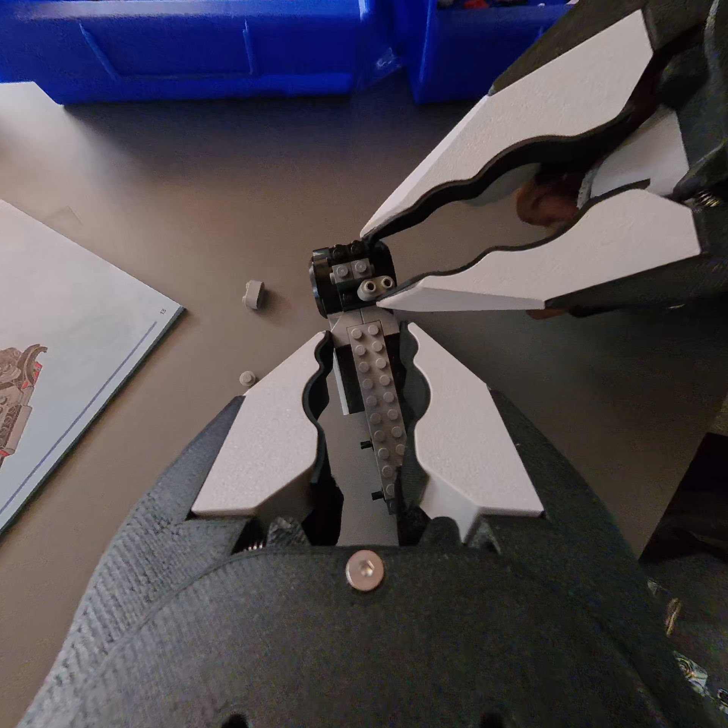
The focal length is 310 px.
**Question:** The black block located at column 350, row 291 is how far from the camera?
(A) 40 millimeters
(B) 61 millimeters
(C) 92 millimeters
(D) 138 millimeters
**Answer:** D

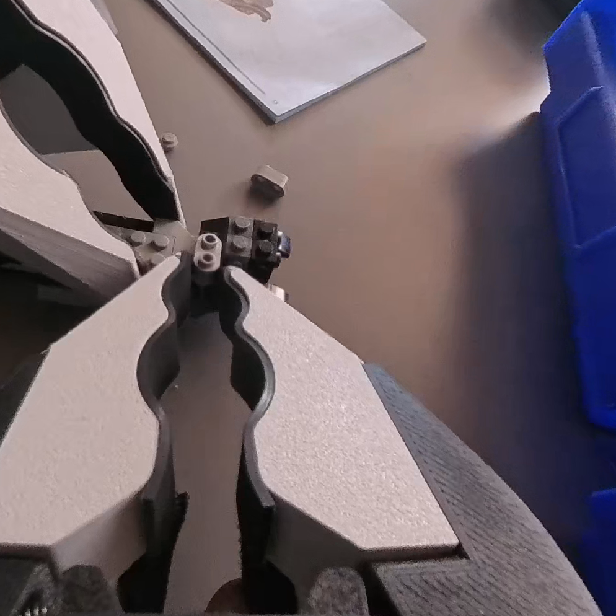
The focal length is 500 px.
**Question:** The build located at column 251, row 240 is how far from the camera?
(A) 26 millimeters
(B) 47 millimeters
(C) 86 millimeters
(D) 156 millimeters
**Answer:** D

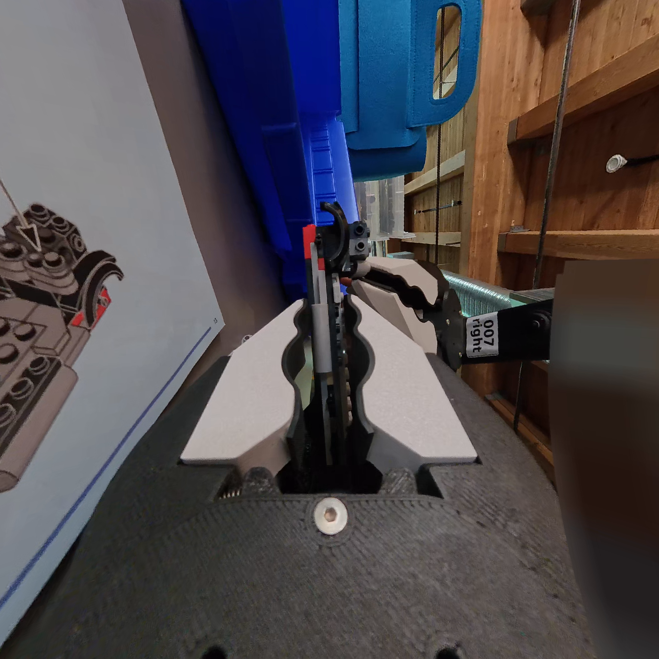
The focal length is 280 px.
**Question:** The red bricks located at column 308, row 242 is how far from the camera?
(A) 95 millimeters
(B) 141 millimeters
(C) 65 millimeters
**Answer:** B

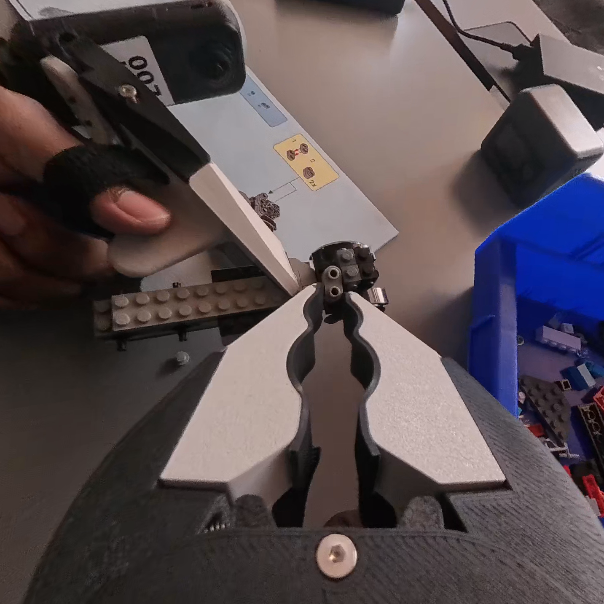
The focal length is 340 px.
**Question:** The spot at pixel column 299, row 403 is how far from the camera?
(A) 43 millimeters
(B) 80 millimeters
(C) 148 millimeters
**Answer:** B

